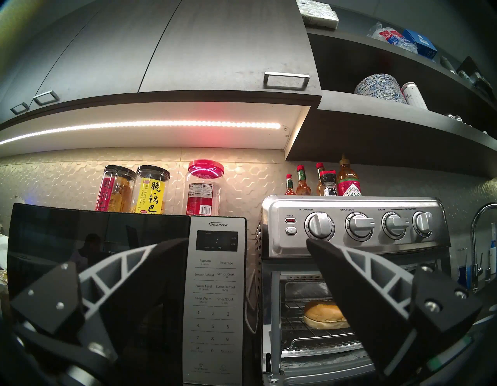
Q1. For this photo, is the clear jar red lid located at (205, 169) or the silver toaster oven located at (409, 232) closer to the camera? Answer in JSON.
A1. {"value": "silver toaster oven"}

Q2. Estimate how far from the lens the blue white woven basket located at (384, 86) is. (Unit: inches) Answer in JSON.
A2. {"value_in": 23.2}

